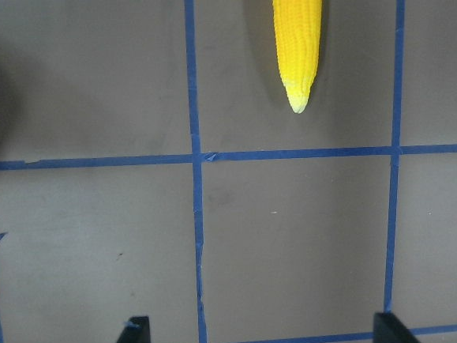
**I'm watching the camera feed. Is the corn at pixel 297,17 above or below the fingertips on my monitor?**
Above

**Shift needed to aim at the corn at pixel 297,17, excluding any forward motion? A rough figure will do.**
Right by 5cm / up by 20cm

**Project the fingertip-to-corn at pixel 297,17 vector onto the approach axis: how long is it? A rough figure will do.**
Around 23cm

